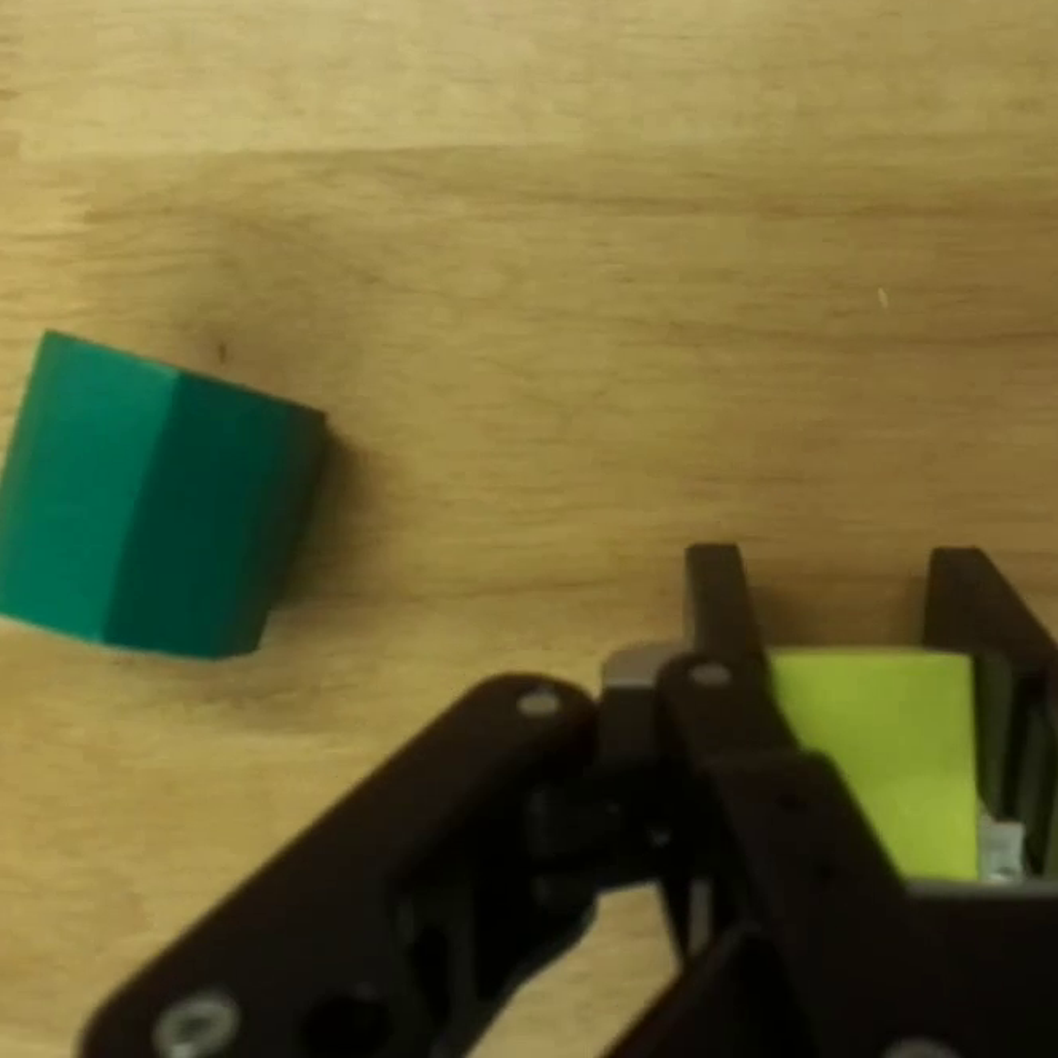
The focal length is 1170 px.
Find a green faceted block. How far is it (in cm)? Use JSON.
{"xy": [153, 494], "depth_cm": 14.9}
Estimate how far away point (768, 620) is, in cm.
17.8
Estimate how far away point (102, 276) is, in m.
0.19
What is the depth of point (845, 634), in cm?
17.7
